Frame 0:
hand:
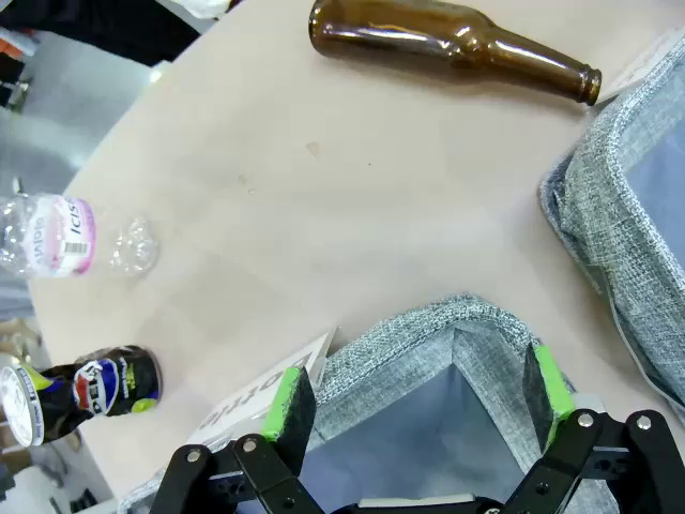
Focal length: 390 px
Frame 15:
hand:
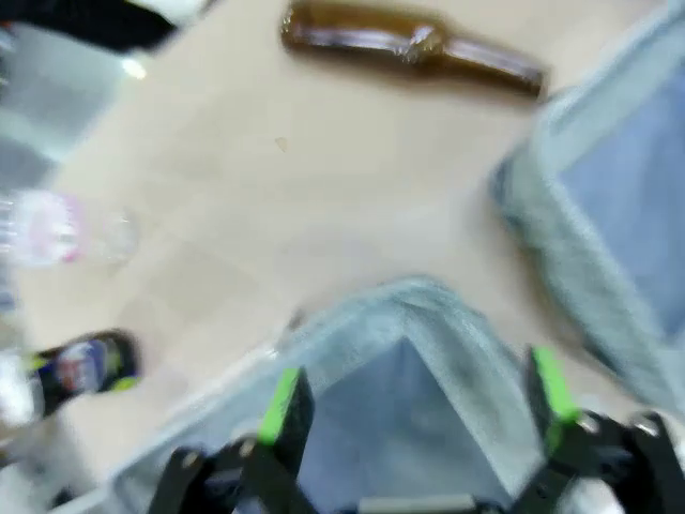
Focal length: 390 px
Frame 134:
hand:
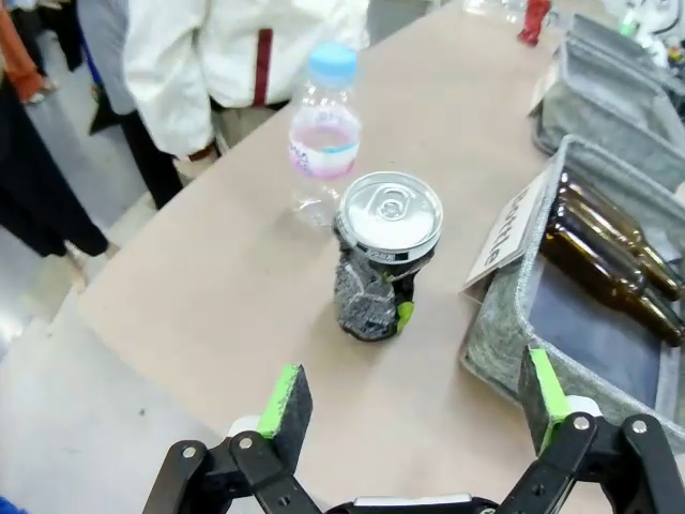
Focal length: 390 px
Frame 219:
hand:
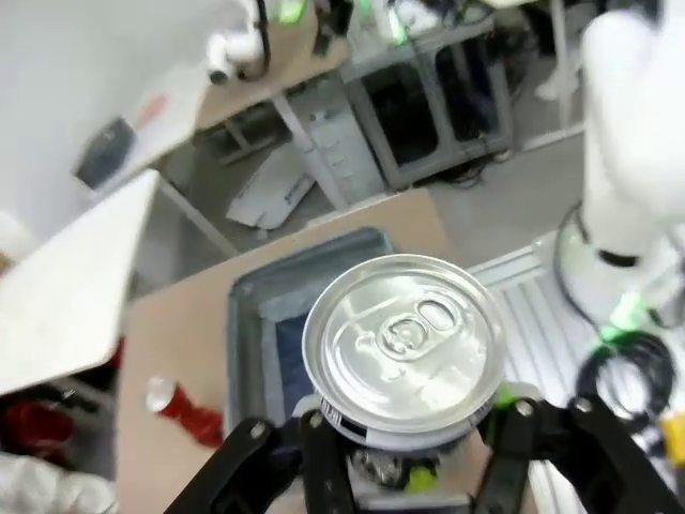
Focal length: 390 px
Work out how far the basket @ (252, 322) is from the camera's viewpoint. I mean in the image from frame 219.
around 51.7 centimetres

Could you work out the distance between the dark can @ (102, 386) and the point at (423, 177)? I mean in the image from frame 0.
around 27.4 centimetres

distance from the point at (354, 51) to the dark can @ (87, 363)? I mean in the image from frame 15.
around 31.4 centimetres

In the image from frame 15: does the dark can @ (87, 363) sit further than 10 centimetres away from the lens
yes

